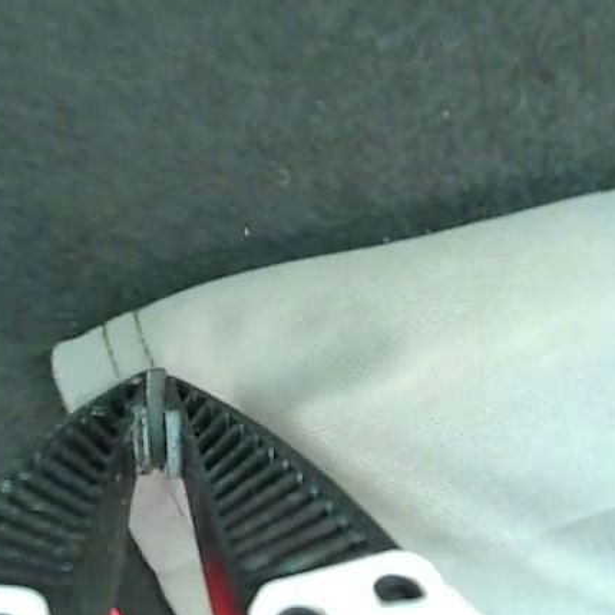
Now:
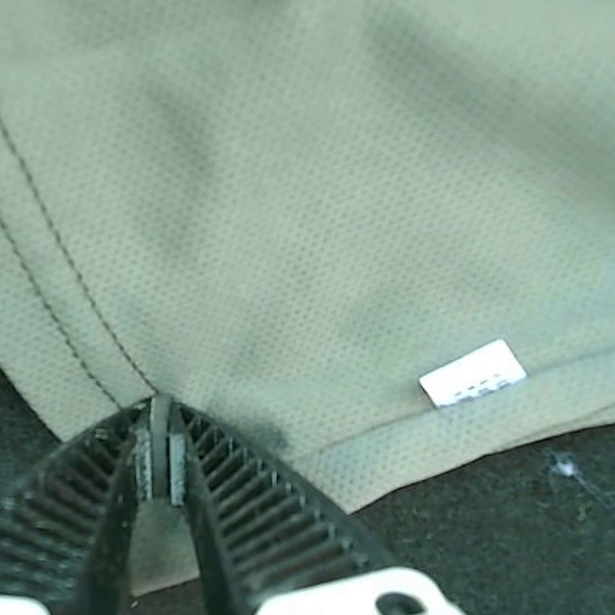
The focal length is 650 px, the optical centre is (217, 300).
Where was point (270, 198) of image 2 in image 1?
out of view
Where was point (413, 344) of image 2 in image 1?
out of view
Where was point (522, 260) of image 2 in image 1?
out of view
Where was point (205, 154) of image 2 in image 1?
hidden
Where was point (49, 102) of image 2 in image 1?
hidden
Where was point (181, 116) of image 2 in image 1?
hidden
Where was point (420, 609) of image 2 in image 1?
on the gripper
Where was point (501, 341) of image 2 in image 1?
out of view
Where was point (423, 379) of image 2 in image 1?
out of view
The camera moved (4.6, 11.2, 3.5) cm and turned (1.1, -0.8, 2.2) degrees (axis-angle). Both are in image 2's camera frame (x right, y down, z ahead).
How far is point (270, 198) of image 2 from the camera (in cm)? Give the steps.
Same point in image 1: out of view, so can't triangulate
Estimated depth ≈ 14.1 cm
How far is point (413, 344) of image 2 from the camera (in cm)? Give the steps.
Same point in image 1: out of view, so can't triangulate
Estimated depth ≈ 14.9 cm
